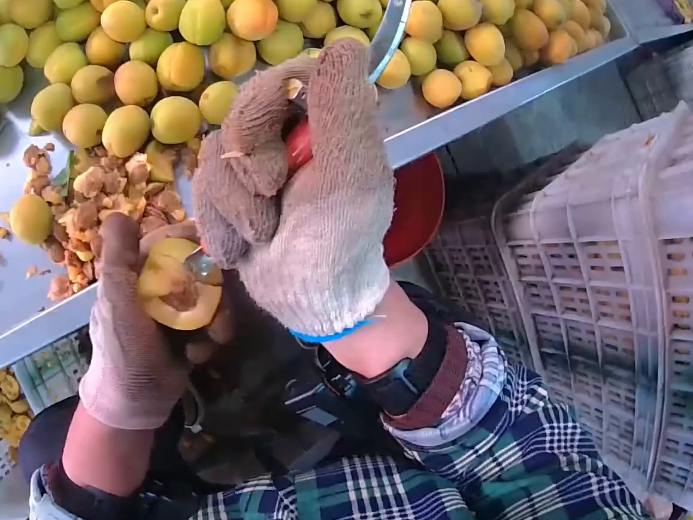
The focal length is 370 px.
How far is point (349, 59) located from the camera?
115 mm

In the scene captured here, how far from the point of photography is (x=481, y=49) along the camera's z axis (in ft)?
1.069

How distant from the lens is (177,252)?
196 mm

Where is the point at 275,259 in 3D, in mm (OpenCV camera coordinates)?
(-31, 0, 159)

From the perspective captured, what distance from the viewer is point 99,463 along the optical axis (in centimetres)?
17.1

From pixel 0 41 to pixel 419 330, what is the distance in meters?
0.427

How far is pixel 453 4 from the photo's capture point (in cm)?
28.9

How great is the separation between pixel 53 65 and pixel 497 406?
460 millimetres

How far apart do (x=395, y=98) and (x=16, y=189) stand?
1.335 ft

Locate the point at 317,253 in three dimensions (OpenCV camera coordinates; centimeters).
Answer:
(-1.1, -0.3, 14.6)

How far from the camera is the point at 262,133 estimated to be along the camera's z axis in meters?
0.135

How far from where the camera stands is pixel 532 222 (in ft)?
1.561

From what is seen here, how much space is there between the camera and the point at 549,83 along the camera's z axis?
0.370 m

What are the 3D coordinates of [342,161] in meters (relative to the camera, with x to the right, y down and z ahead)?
(-0.001, -0.035, 0.130)

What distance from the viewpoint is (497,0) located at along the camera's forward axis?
0.288 metres
